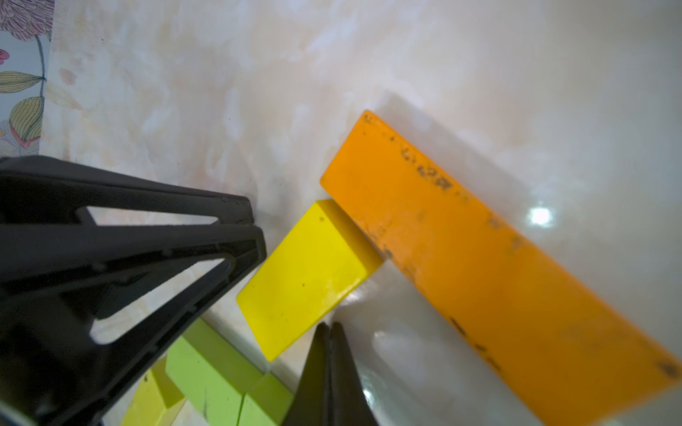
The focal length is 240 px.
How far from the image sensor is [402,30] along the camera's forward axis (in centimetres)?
8.3

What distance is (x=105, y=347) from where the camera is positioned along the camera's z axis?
2.85 inches

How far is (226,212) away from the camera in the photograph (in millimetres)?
104

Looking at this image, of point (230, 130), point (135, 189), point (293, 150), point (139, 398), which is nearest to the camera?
point (135, 189)

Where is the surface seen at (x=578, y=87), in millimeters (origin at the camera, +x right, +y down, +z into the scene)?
(64, -29, 62)

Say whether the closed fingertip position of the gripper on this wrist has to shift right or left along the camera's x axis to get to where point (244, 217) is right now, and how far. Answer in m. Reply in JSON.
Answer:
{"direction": "left", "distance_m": 0.042}

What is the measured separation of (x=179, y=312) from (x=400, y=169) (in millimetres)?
87

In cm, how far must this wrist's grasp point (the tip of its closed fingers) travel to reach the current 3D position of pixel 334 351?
1.8

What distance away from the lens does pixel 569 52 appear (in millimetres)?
63

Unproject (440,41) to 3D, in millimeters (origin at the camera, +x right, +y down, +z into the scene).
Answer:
(35, -50, 78)

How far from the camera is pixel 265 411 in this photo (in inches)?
3.91

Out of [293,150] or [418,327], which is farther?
[293,150]

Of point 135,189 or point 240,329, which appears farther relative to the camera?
point 240,329

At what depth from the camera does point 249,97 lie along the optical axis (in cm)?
12.0

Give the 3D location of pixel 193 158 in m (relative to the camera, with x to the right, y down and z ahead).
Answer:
(-0.086, -0.027, 0.145)

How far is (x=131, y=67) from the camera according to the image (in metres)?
0.181

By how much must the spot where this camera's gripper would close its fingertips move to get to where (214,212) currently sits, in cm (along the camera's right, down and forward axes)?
(-5.1, -4.8, 0.5)

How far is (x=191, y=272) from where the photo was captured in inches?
5.88

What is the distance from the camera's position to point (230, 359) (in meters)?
0.120

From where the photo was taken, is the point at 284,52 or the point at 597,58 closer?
the point at 597,58

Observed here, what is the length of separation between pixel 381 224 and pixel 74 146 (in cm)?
34.3

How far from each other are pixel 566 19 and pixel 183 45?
182 millimetres

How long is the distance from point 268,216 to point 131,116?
0.157 metres

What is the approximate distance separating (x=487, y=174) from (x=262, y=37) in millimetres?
114

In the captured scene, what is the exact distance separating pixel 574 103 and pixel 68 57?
41.2 centimetres

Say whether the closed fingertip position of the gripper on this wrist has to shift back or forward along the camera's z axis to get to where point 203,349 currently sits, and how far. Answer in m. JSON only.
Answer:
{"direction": "forward", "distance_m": 0.027}

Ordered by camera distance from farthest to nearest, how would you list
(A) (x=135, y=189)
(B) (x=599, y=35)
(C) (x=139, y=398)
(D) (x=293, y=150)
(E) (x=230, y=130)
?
(C) (x=139, y=398) > (E) (x=230, y=130) > (D) (x=293, y=150) > (A) (x=135, y=189) > (B) (x=599, y=35)
